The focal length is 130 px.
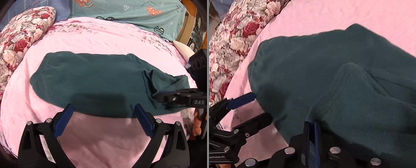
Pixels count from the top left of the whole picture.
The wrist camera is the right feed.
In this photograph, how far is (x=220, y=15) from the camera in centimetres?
108.5

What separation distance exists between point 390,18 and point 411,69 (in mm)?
106

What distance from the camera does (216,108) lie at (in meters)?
0.18

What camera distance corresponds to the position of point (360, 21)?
0.640ft

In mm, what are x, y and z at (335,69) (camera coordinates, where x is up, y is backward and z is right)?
(19, -163, 29)

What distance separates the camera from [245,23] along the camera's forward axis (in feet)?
1.40

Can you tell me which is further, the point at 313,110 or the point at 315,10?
the point at 315,10

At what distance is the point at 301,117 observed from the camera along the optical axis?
158 mm

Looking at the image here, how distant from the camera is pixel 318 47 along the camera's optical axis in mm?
204

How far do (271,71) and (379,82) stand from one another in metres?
0.20

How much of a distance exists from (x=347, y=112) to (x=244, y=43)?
46.4cm

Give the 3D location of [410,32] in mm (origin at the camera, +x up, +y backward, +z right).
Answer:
(74, -130, 133)

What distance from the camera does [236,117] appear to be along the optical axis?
25.7 cm

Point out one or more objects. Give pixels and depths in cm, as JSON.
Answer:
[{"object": "pants", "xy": [379, 102], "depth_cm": 10.6}]

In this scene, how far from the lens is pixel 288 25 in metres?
0.36

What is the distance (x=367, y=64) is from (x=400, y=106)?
0.06m

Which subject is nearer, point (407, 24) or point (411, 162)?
point (411, 162)

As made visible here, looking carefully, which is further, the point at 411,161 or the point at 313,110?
the point at 313,110
